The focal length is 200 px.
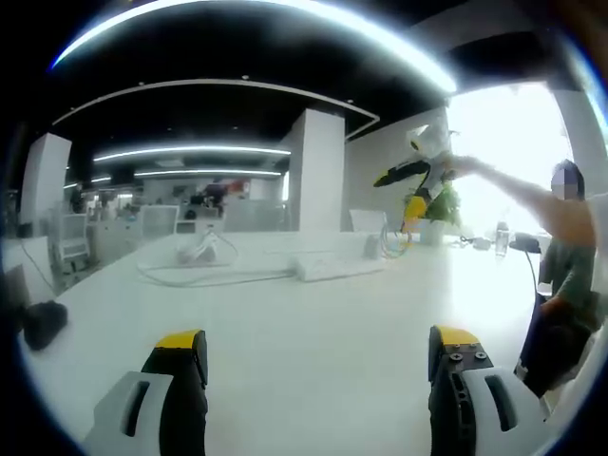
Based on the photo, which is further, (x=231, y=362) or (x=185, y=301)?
(x=185, y=301)

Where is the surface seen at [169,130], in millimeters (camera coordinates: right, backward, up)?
(-2669, -2695, 2013)

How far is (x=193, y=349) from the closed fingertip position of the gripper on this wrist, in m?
0.074

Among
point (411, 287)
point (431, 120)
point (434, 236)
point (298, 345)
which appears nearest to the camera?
point (298, 345)

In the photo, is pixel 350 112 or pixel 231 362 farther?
pixel 350 112

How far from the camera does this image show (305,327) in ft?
0.690

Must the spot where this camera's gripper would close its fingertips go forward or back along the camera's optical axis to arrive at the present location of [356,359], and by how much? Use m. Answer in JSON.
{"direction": "forward", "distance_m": 0.031}

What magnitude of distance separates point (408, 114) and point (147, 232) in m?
3.130

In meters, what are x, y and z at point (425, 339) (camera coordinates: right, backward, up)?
(0.124, -0.173, -0.111)

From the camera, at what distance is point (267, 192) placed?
431.9 centimetres

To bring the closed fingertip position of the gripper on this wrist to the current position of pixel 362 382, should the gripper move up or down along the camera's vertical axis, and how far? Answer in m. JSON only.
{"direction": "down", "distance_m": 0.064}

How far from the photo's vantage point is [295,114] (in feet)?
9.214

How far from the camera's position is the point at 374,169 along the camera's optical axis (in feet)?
8.888

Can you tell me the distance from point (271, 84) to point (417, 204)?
102.34 inches

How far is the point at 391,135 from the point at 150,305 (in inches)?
115.43

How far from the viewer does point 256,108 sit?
2615mm

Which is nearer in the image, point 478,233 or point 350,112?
point 478,233

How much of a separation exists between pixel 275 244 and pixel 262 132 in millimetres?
3413

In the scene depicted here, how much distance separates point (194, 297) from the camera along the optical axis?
0.249m

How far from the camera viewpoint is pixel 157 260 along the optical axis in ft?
1.297

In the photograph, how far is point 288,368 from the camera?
0.143m

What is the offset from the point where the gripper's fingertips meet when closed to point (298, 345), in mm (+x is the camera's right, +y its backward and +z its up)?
(-9, -52, -54)

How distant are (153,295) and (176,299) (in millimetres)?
45

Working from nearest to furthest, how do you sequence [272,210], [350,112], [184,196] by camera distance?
[272,210]
[350,112]
[184,196]

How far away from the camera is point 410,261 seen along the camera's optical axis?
0.516 metres

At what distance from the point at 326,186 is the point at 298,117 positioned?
4.155 ft

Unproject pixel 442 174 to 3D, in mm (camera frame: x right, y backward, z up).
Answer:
(246, -307, 118)
